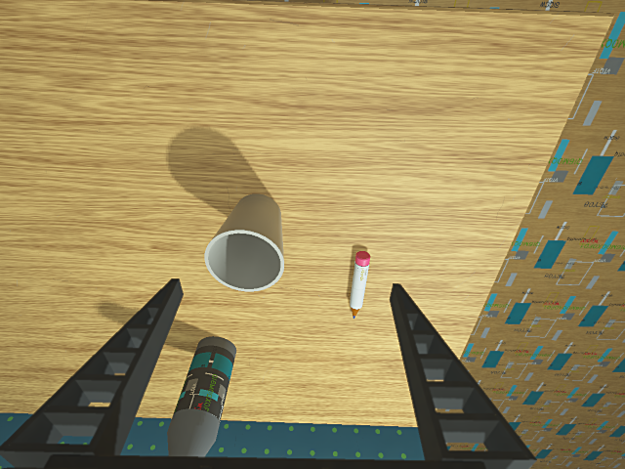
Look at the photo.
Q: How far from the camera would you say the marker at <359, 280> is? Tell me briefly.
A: 38.4 centimeters, roughly.
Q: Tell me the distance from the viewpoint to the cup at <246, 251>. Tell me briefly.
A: It's 34.0 centimeters away.
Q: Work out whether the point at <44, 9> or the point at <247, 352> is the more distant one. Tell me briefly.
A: The point at <247, 352> sits farther back.
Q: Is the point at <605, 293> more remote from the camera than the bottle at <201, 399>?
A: yes
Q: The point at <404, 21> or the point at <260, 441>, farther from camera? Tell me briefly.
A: The point at <260, 441> is farther.
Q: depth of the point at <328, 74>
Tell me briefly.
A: Close to 27.7 centimeters.
